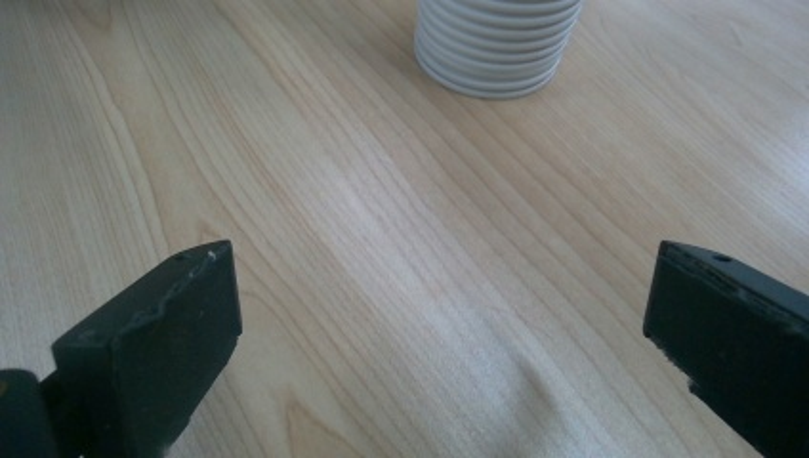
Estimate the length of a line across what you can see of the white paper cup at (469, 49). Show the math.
Actual span ≈ 6.5 cm
Edge pixels: (416, 49), (561, 49)
Span in pixels = 561 - 416 = 145 px
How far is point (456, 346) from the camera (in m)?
0.133
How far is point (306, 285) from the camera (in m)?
0.141
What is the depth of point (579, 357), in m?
0.132
